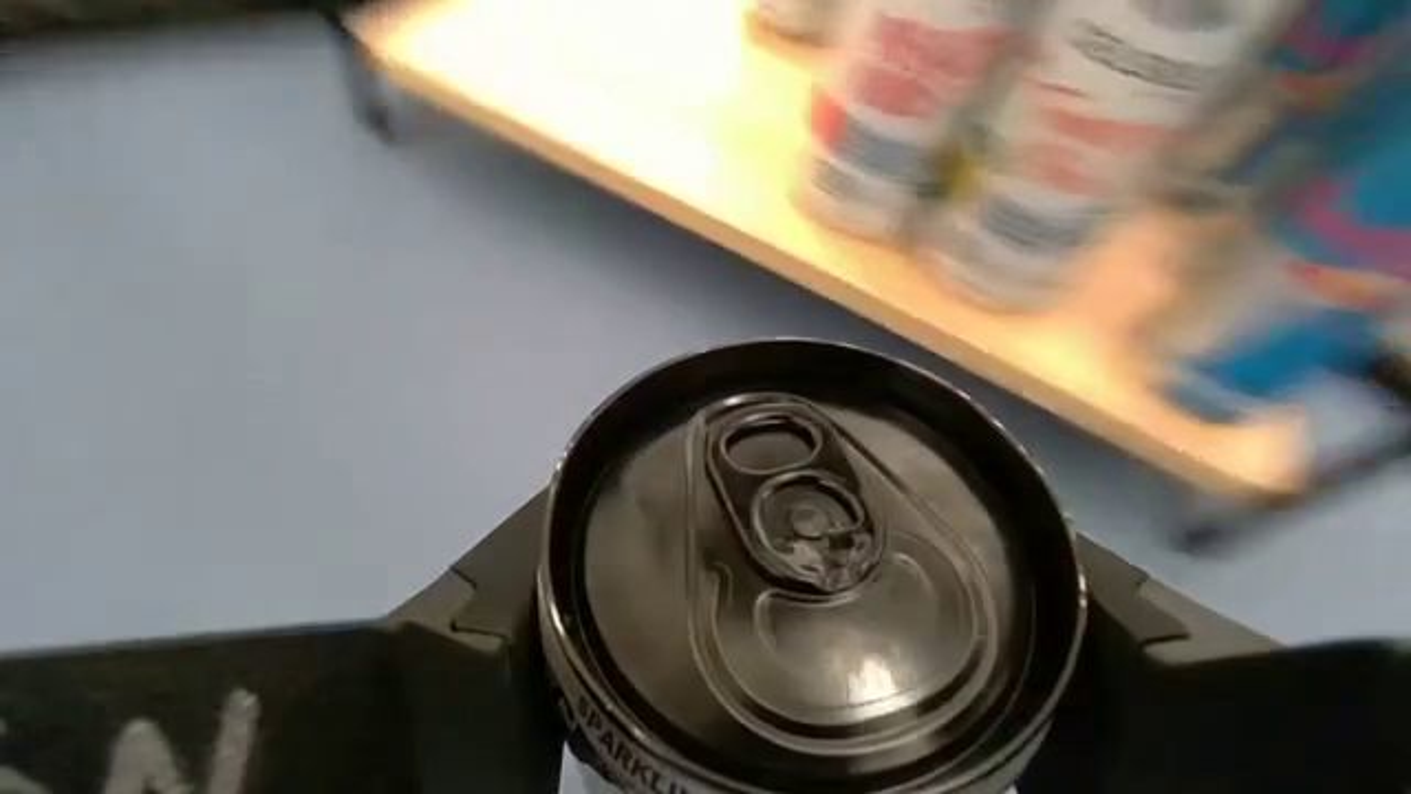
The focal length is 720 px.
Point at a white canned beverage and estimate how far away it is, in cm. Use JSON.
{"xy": [918, 45], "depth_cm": 21.4}
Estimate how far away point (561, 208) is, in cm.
30.7
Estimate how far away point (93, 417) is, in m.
0.213
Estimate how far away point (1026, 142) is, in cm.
21.4
